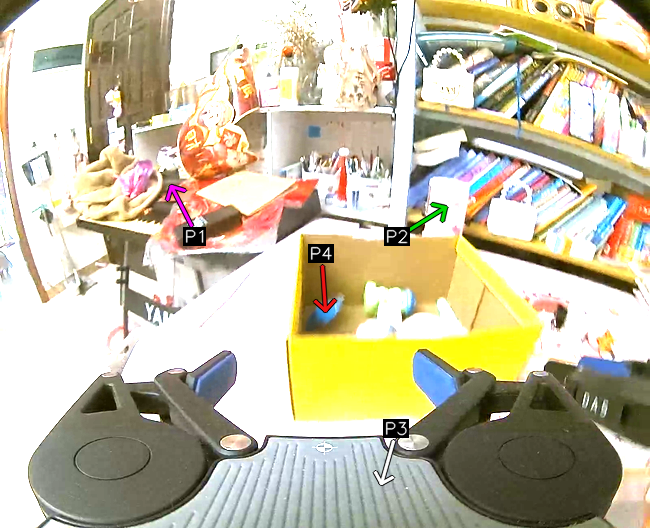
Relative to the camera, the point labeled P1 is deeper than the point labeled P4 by 563 millimetres.
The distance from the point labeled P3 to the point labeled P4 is 366 millimetres.
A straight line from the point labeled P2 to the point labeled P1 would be 929 millimetres long.
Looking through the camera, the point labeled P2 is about 586 millimetres away.
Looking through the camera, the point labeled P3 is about 48 millimetres away.
